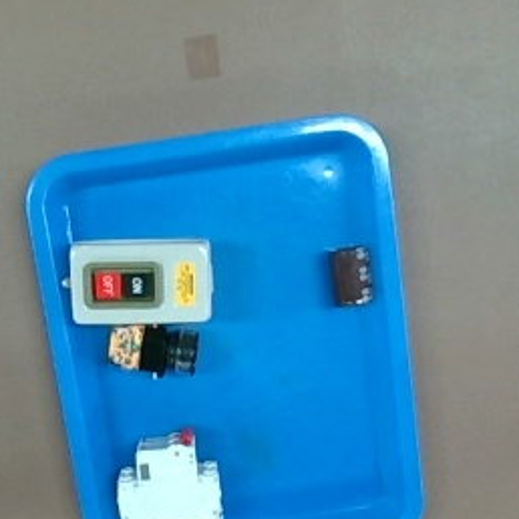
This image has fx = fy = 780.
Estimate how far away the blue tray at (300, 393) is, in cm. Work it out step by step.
True size ≈ 26.2 cm
Edge pixels: (56, 376), (404, 323)
Size in the image = √((404 - 56)² + (376 - 323)²) = 352 px
Distance = focal length · true size / size in the image = 780 · 26.2 / 352 = 58.1 cm
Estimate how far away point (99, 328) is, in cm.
59.0
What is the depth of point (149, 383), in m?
0.610
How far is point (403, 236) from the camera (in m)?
0.593
